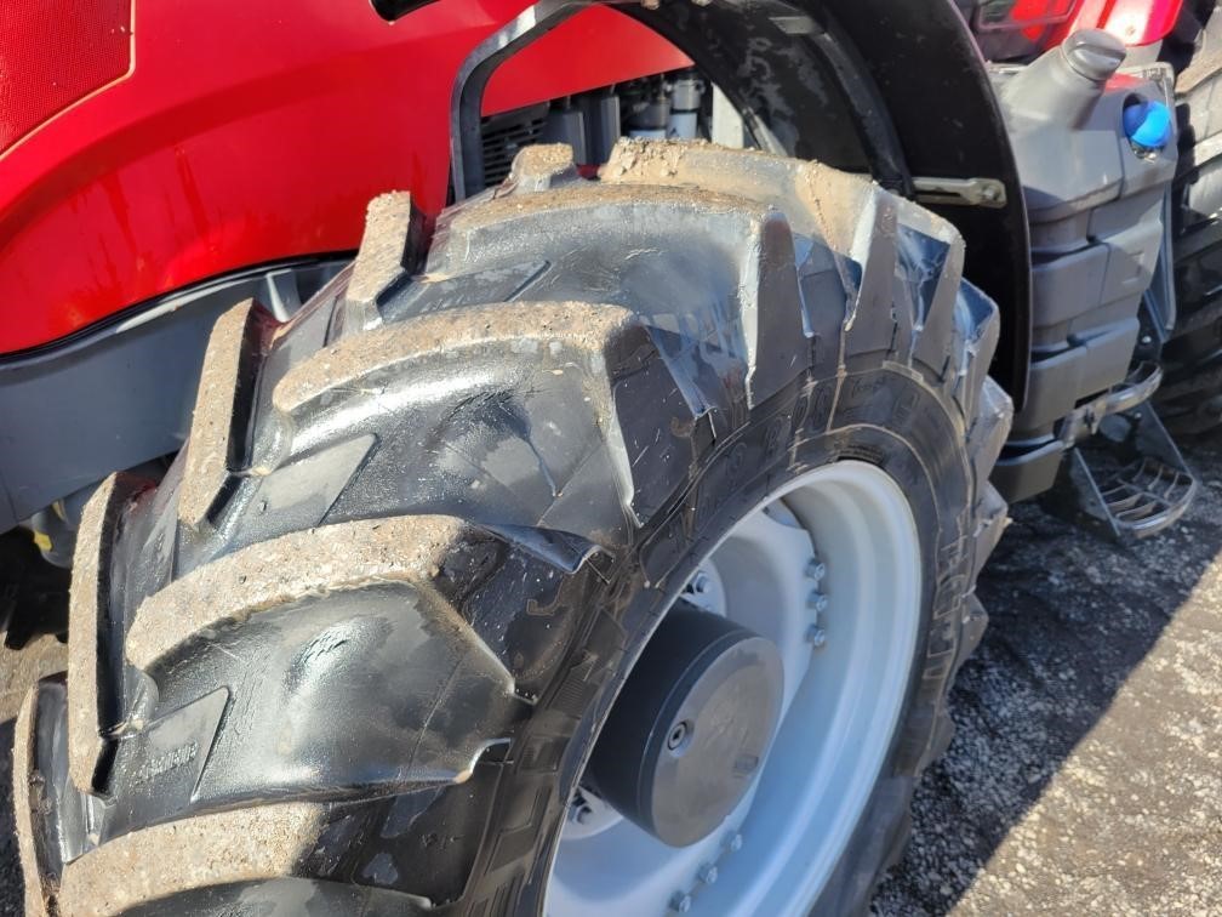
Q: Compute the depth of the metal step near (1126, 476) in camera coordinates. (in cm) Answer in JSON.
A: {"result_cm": 287.9}
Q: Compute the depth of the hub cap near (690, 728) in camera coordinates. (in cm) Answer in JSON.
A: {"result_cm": 184.5}
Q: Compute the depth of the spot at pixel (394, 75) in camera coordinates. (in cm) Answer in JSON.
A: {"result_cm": 193.0}
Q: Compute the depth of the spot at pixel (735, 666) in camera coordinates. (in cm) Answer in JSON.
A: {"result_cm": 186.7}
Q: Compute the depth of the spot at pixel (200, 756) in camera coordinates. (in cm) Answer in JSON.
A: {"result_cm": 145.2}
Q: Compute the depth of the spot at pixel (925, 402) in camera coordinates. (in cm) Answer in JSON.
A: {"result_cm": 185.1}
